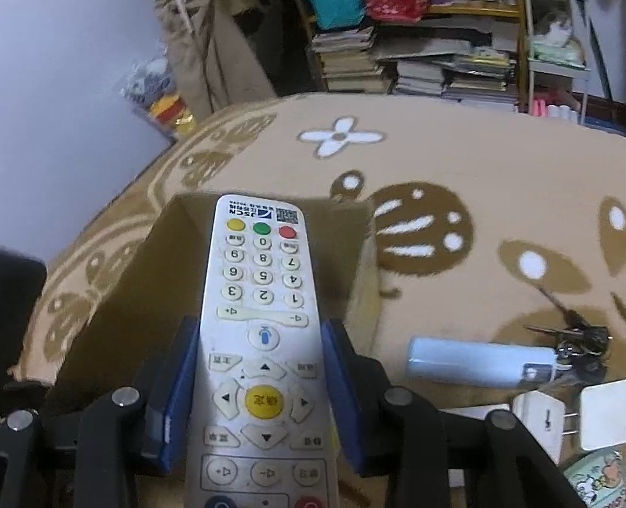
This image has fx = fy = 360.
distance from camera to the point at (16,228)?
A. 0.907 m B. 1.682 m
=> A
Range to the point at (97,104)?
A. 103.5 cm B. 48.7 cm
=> A
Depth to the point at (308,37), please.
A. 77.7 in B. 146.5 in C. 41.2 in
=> C
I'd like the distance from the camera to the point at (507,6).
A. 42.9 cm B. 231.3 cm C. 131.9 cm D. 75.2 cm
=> D
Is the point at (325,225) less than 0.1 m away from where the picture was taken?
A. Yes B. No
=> B
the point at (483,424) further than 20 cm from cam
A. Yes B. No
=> B
